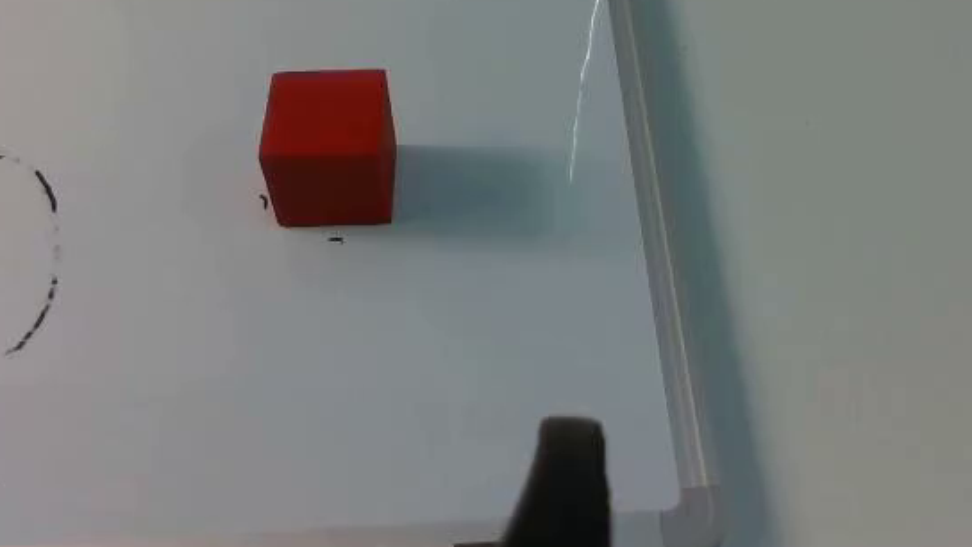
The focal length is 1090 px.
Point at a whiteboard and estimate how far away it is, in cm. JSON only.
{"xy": [227, 370], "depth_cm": 43.4}
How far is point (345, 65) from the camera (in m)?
0.55
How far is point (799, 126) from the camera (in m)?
0.52
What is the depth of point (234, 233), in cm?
47.8
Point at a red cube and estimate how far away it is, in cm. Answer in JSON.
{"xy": [327, 154], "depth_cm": 43.8}
